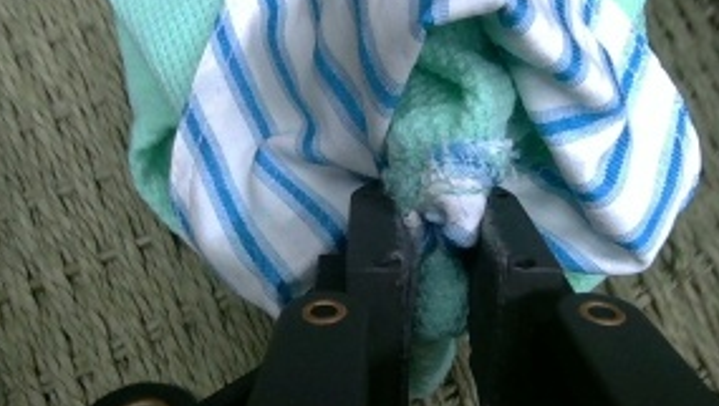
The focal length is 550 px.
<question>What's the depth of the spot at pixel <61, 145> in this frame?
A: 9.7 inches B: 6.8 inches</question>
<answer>B</answer>
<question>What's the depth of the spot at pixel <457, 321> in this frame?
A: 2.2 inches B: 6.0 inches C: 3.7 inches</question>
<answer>C</answer>
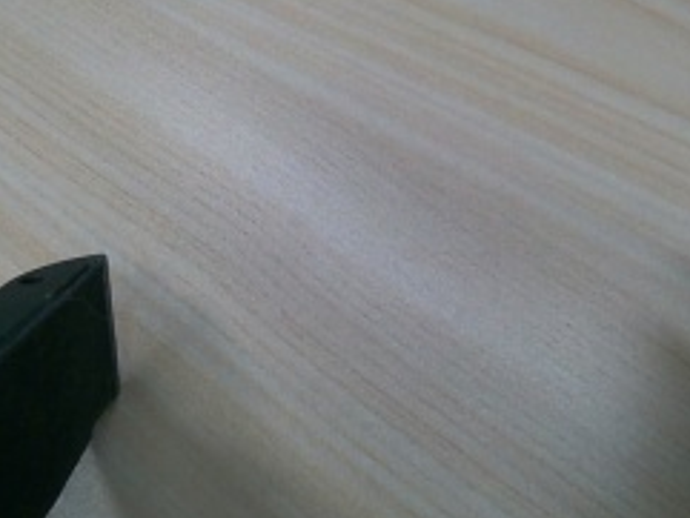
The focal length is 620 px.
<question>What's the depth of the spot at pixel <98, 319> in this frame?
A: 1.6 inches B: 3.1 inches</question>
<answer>B</answer>
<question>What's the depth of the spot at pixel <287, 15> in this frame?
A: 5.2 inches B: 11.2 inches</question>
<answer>A</answer>
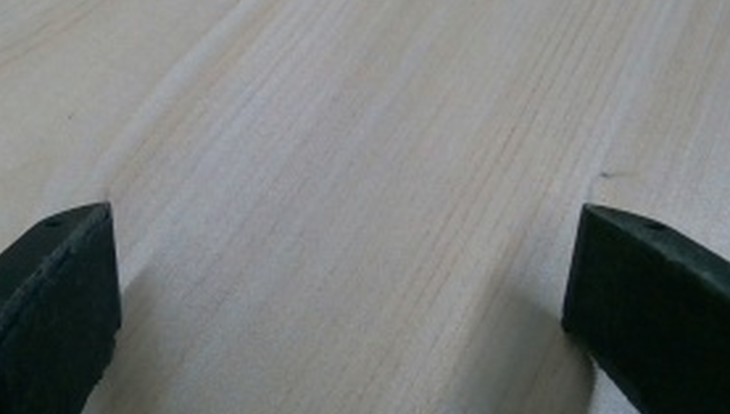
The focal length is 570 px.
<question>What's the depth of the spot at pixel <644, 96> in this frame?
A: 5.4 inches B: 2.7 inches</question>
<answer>A</answer>
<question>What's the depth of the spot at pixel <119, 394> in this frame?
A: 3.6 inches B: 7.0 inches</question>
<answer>A</answer>
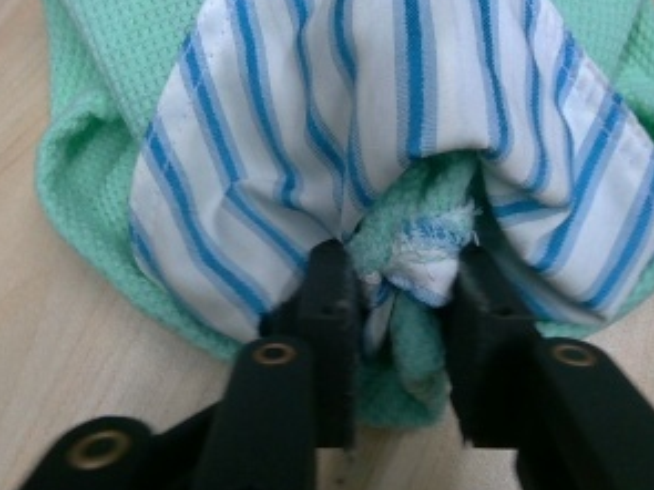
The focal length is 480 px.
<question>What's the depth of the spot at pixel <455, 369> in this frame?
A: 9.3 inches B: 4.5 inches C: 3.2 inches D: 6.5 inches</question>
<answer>C</answer>
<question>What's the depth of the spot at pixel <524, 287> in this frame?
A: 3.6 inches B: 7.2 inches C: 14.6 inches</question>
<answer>A</answer>
